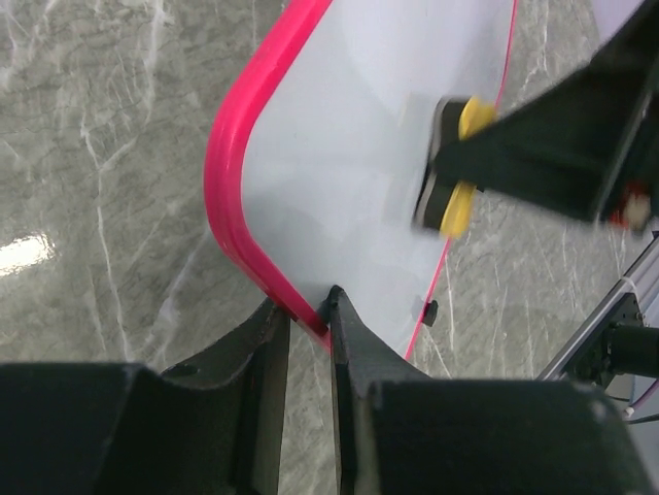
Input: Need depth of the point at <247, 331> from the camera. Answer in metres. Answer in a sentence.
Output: The depth of the point at <247, 331> is 0.099 metres.
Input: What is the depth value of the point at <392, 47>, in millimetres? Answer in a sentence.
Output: The z-distance from the camera to the point at <392, 47> is 140 millimetres.
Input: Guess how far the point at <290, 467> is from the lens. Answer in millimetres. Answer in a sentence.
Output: The camera is separated from the point at <290, 467> by 289 millimetres.
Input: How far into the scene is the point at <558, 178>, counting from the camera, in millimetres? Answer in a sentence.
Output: The depth of the point at <558, 178> is 178 millimetres.
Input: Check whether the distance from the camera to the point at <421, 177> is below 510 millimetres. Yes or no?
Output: yes
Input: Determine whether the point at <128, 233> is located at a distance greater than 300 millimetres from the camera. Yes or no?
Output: no
